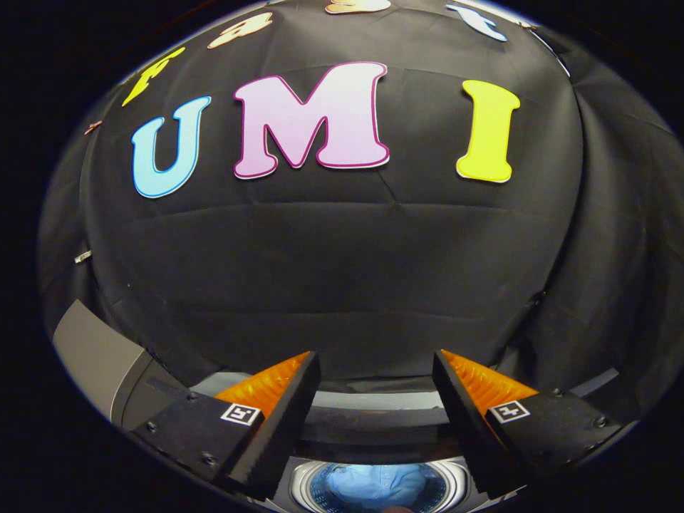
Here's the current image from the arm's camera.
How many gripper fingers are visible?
two
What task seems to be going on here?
arranging cut-out letters on a backdrop
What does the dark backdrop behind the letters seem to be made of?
It seems to be made of black fabric.
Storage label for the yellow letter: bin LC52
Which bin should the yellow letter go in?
It should go in bin LC52.
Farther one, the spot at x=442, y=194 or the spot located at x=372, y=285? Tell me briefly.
The spot located at x=372, y=285 is more distant.
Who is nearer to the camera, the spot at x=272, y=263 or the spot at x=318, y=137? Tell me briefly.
The spot at x=318, y=137 is closer.
